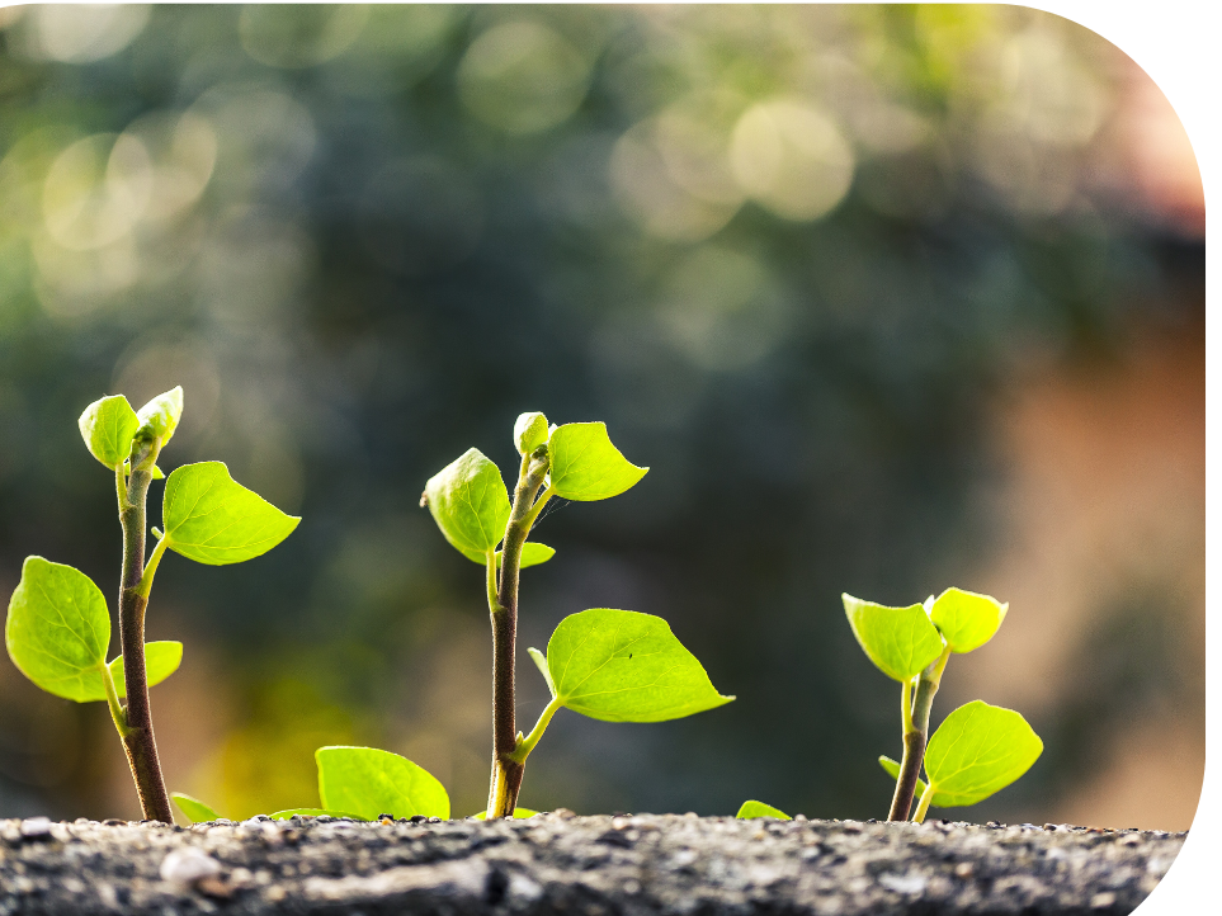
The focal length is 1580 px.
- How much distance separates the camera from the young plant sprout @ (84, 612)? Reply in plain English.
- 14.2 in, roughly.
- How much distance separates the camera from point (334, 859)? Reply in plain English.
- 12.5 in, roughly.
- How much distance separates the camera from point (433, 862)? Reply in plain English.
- 12.4 in, roughly.
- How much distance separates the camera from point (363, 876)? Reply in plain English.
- 12.3 in, roughly.
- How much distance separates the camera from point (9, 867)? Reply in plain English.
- 12.7 in, roughly.
